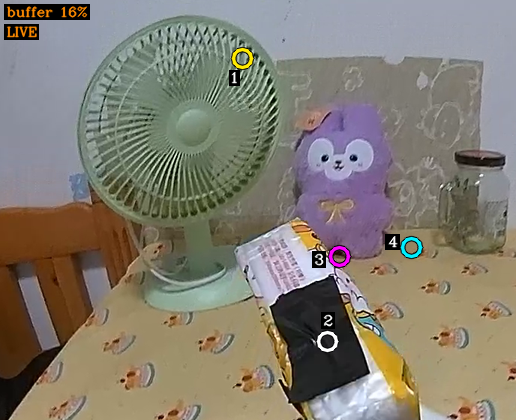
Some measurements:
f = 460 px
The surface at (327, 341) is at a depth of 3.8 in.
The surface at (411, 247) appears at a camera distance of 24.8 in.
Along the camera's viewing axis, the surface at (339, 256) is 24.9 in out.
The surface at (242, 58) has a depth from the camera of 18.0 in.
